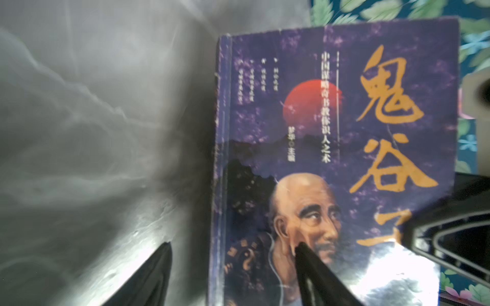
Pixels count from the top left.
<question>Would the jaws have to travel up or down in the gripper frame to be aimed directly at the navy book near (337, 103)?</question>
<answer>Up.</answer>
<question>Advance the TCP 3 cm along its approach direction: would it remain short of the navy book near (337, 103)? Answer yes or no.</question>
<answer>Yes.</answer>
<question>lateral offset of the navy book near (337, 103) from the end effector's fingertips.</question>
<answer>6.9 cm to the right.</answer>
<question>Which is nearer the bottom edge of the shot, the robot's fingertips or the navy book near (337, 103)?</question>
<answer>The robot's fingertips.</answer>
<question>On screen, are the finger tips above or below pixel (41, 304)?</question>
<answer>Above.</answer>
